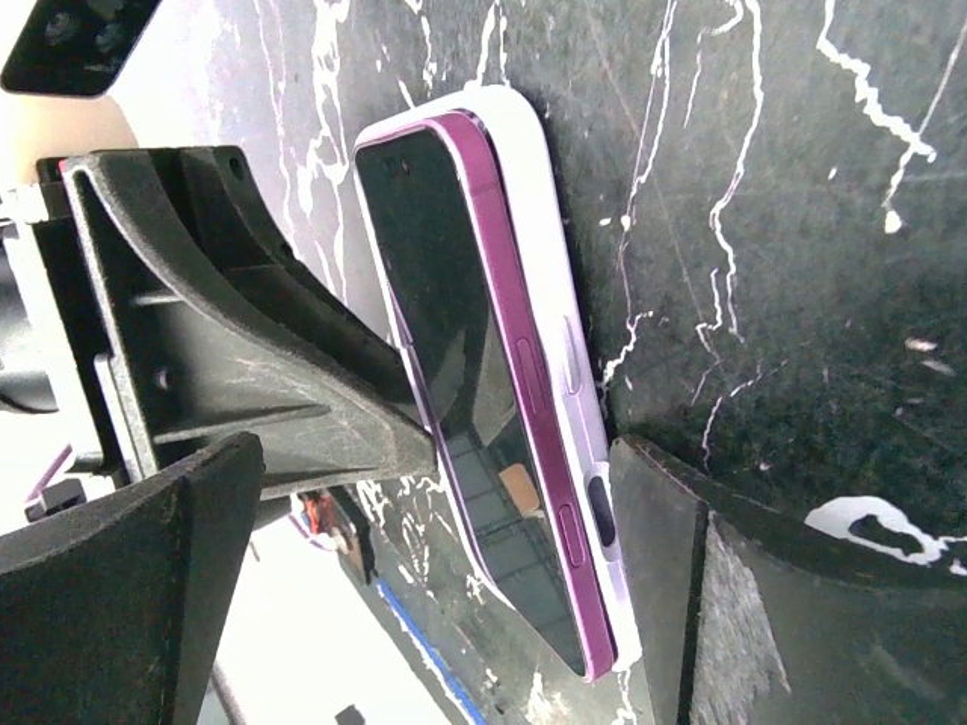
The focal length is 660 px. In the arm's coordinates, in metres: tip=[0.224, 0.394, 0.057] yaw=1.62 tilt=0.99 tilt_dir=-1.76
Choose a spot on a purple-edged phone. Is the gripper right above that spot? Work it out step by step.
Purple-edged phone: at (435, 212)
Where the gripper would land: (496, 415)
Gap right in the image ≈ -0.024 m
Gap up in the image ≈ 0.044 m
Image right, in the arm's axes = (cos(yaw), sin(yaw)) = (cos(1.62), sin(1.62)) = (-0.049, 0.999)
Image up, in the arm's axes = (-sin(yaw), cos(yaw)) = (-0.999, -0.049)
Move = gap right × image right + gap up × image up = -0.024 × (-0.049, 0.999) + 0.044 × (-0.999, -0.049) = (-0.043, -0.026) m
New position = tip + move = (0.224, 0.394) + (-0.043, -0.026) = (0.181, 0.368) m
Length of the move = √((-0.043)² + (-0.026)²) = 0.050 m
Lined up (within 0.02 m)? 0.050 ≥ 0.02, so no
